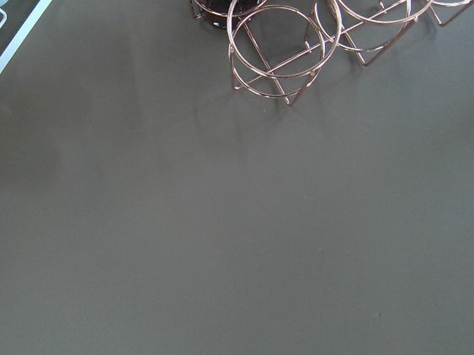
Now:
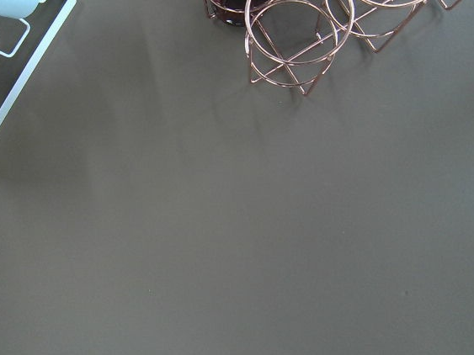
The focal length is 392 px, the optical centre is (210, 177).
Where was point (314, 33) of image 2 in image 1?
[303, 41]
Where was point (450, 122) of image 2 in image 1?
[435, 142]
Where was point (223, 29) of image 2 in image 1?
[209, 31]
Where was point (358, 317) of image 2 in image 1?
[329, 336]
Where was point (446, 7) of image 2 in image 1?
[440, 23]
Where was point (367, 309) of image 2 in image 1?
[339, 329]
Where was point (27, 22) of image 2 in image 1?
[3, 11]
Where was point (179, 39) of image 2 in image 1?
[163, 39]
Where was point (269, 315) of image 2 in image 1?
[239, 329]
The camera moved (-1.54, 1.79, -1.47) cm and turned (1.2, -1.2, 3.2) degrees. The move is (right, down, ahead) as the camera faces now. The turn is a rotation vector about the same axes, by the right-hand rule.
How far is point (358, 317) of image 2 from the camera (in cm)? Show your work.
In image 1: (329, 336)
Lens distortion: small
Corrected for the turn = (329, 336) rotated by (-1.2, 1.2, -3.2) degrees = (348, 340)
Parallax in y = 340 - 317 = 23 px
Pixels from centre = 340 - 177 = 163 px
Depth = (focal length * move down - pixels from centre * move ahead) / parallax = (392 * 1.79 - 163 * (-1.47)) / 23 = (701.68 - (-239.61)) / 23 = 941.29 / 23 = 40.9 cm
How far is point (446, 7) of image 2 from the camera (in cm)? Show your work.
In image 1: (440, 23)
Lens distortion: small
Corrected for the turn = (440, 23) rotated by (-1.2, 1.2, -3.2) degrees = (440, 18)
Parallax in y = 18 - 7 = 11 px
Pixels from centre = 18 - 177 = -159 px
Depth = (focal length * move down - pixels from centre * move ahead) / parallax = (392 * 1.79 - (-159) * (-1.47)) / 11 = (701.68 - 233.73) / 11 = 467.95 / 11 = 42.5 cm
